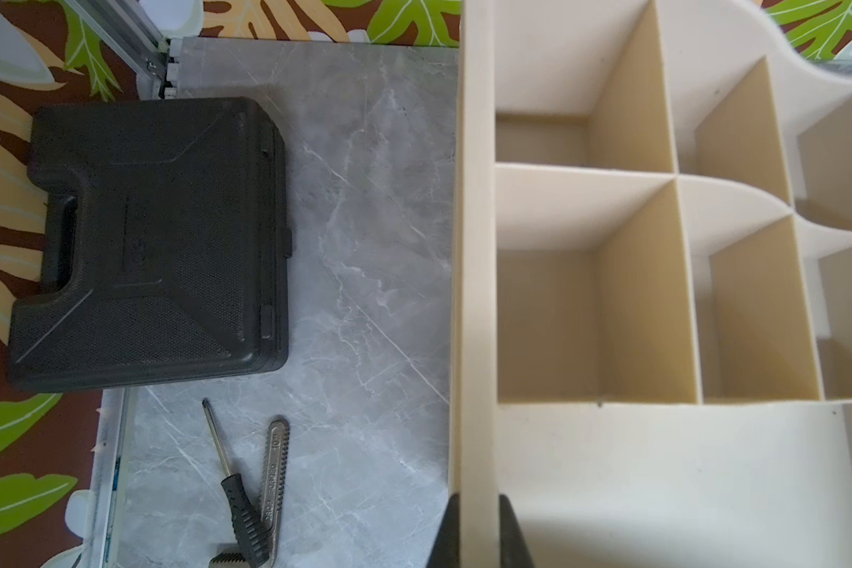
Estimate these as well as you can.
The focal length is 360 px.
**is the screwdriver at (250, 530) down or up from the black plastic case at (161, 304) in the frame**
down

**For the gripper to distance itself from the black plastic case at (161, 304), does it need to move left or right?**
right

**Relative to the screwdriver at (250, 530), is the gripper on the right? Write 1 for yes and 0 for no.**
1

